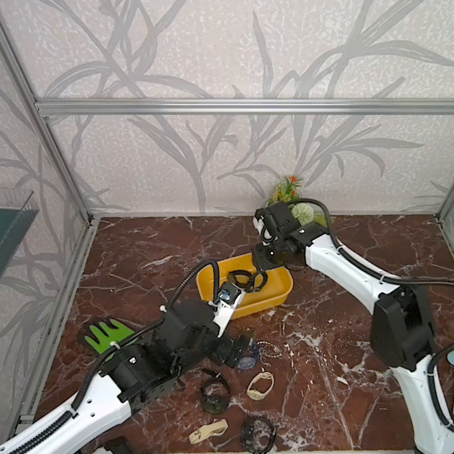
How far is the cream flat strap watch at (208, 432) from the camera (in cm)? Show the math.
Opposite edges: (188, 440), (228, 424)
Physical size ≈ 8.8 cm
Size in pixels = √((228 − 188)² + (440 − 424)²) = 43 px
Focal length ≈ 370 px
Distance from the camera = focal length × physical size / size in pixels = 370 × 8.8 / 43 = 75.7 cm
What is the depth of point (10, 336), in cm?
89.7
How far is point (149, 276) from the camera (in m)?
1.09
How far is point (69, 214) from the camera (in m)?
1.19
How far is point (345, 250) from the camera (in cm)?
66.6
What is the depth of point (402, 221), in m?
1.22
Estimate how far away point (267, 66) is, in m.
0.91
